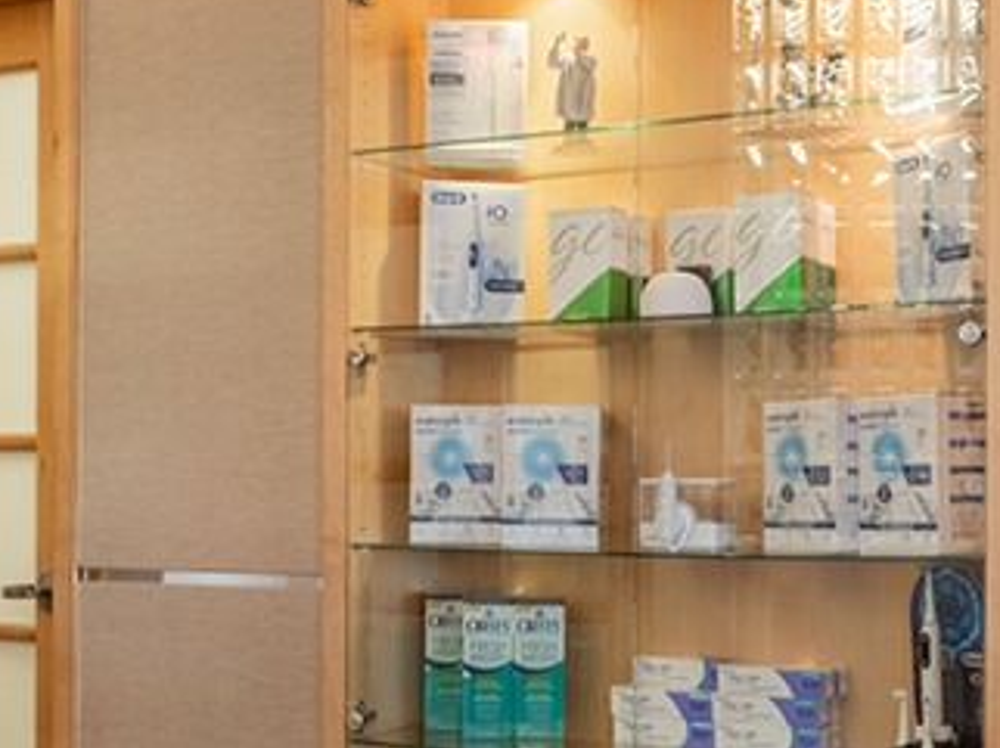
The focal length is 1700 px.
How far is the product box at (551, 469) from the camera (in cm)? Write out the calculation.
Edges: (553, 405), (553, 551)
Physical size ~ 23.2 cm
Size in the image = 551 - 405 = 146 px
Depth = focal length * physical size / size in the image = 1700 * 23.2 / 146 = 270.1 cm
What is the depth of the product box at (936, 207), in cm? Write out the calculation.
Edges: (937, 136), (942, 302)
Physical size ~ 23.7 cm
Size in the image = sqrt((942 - 937)**2 + (302 - 136)**2) = 166 px
Depth = focal length * physical size / size in the image = 1700 * 23.7 / 166 = 242.7 cm
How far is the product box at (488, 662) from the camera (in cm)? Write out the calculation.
Edges: (489, 599), (486, 742)
Physical size ~ 23.5 cm
Size in the image = sqrt((489 - 486)**2 + (742 - 599)**2) = 143 px
Depth = focal length * physical size / size in the image = 1700 * 23.5 / 143 = 279.4 cm
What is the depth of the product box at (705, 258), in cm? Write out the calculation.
Edges: (715, 207), (717, 315)
Physical size ~ 16.4 cm
Size in the image = sqrt((717 - 715)**2 + (315 - 207)**2) = 108 px
Depth = focal length * physical size / size in the image = 1700 * 16.4 / 108 = 258.1 cm
